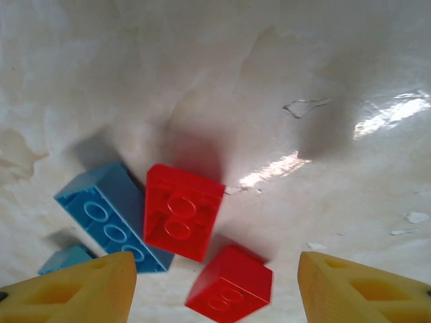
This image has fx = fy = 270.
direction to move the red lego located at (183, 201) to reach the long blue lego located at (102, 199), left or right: left
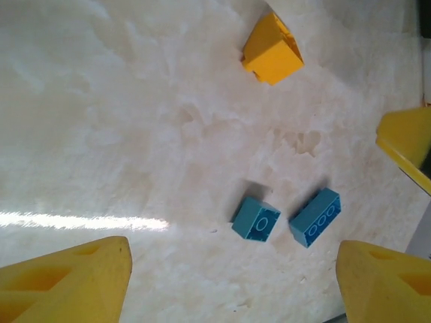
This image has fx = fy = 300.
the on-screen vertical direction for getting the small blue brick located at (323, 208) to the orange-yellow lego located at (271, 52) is up
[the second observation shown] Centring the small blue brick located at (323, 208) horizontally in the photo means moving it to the left.
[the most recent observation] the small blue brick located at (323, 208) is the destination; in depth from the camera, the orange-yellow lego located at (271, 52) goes farther
